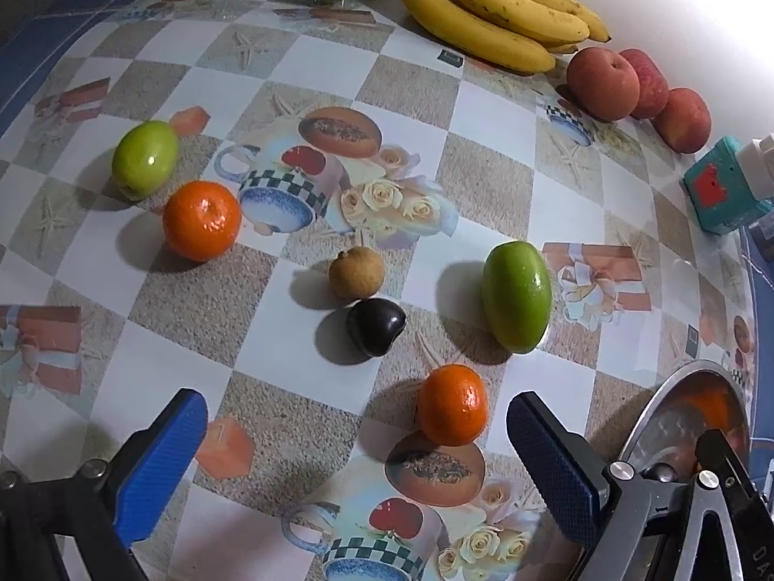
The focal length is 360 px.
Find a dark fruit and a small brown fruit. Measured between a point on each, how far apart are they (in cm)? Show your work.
Dark fruit: at (375, 322), depth ≈ 16.1 cm
Small brown fruit: at (355, 276), depth ≈ 16.4 cm
Gap in the image plane ≈ 2.2 cm
Depth gap = 16.4 − 16.1 = 0.3 cm
Total distance = √(gap in the image plane² + depth gap²) = √(2.2² + 0.3²) = 2.2 cm
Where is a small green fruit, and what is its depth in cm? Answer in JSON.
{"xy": [146, 154], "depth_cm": 16.3}
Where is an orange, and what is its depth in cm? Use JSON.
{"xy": [202, 213], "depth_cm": 15.6}
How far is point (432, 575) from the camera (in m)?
0.140
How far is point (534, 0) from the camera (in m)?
0.225
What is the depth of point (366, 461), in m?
0.159
